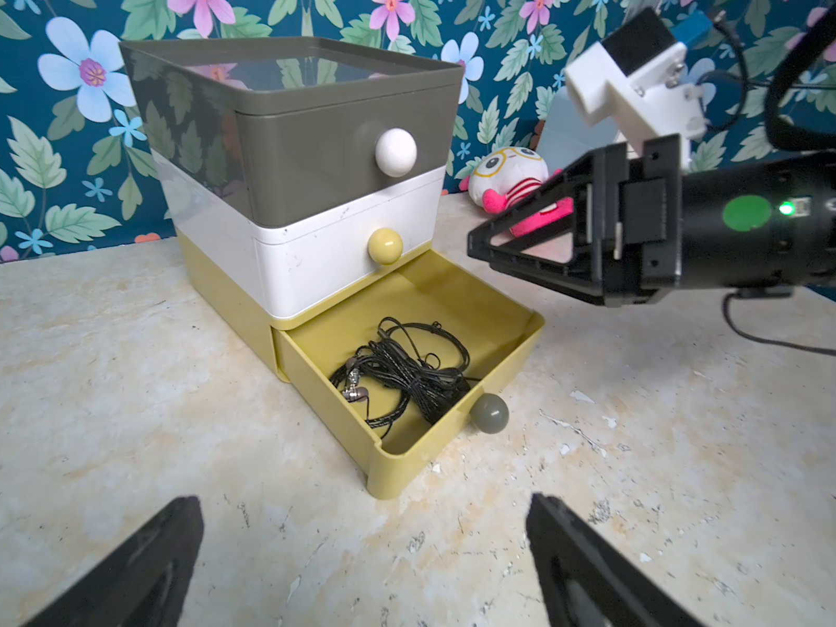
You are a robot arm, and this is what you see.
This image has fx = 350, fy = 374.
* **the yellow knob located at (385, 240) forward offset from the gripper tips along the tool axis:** 0.212 metres
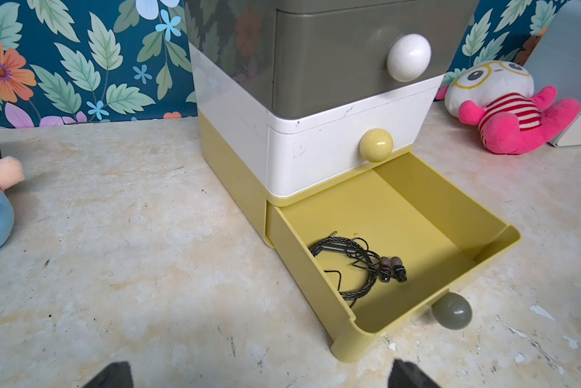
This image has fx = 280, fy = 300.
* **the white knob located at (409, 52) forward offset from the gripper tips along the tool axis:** 0.158 metres
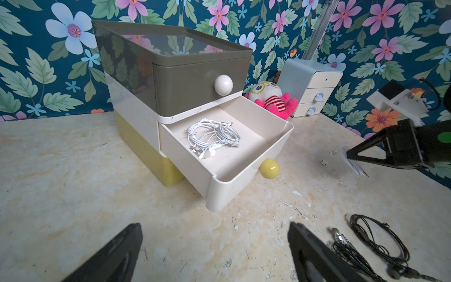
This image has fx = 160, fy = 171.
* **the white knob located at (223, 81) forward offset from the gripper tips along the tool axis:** 0.181 metres
